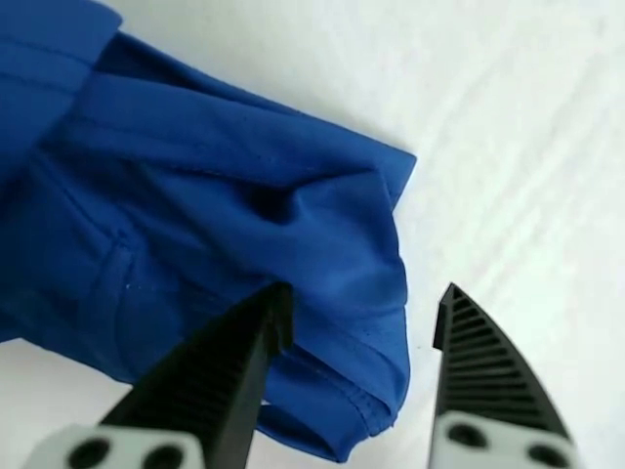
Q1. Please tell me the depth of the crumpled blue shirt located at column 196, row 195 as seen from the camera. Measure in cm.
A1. About 11.0 cm

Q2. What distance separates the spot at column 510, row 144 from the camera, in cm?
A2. About 12.9 cm

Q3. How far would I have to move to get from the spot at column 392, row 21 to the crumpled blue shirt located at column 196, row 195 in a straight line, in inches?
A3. About 2.6 in

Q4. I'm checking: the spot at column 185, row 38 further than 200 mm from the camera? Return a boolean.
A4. False

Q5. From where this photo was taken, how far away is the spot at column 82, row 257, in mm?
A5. About 112 mm

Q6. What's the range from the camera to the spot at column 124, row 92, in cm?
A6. About 9.9 cm

